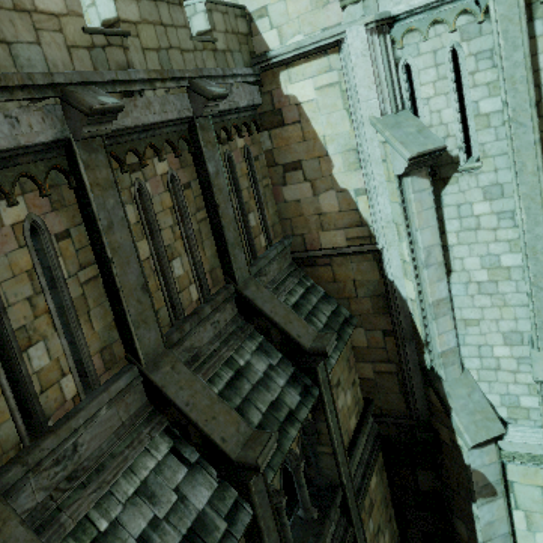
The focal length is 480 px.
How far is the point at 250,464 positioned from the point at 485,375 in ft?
24.5

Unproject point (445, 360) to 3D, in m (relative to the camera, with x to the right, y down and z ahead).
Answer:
(3.84, 1.98, 11.89)

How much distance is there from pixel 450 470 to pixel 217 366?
7.32 meters

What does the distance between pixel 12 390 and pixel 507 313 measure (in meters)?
10.2

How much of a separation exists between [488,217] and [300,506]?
715cm

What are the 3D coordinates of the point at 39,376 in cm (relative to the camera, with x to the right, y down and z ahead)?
(-285, 129, 559)

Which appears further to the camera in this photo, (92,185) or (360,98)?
(360,98)

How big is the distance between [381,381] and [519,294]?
396cm

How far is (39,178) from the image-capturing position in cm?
570

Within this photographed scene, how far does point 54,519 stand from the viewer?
5446mm

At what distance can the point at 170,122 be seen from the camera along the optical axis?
8172 mm

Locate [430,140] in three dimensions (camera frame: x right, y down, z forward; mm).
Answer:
(3146, -2687, 10325)

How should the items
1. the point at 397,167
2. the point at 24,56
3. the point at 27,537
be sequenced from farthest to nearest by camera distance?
the point at 397,167 > the point at 24,56 > the point at 27,537

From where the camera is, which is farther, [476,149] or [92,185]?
[476,149]

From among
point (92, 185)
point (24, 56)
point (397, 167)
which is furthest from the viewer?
point (397, 167)

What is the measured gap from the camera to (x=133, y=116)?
7154mm

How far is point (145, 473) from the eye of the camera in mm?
6517

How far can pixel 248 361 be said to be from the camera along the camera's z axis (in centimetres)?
927

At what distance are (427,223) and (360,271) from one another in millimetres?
2135

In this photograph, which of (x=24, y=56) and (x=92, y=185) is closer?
(x=24, y=56)

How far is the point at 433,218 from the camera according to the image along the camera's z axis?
36.2ft

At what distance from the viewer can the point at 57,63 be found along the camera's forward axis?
584 cm

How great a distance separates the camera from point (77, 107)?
574 centimetres
